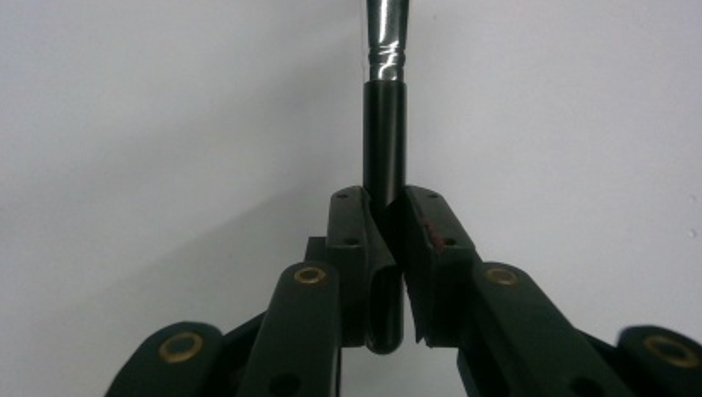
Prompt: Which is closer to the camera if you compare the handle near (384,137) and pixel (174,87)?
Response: The handle near (384,137)

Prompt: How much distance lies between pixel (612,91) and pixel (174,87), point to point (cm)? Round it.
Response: 19 cm

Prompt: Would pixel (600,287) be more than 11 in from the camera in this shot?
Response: No

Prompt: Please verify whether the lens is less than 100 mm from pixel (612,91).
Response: No

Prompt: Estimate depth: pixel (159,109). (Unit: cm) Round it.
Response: 14 cm

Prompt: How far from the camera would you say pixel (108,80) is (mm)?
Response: 138 mm

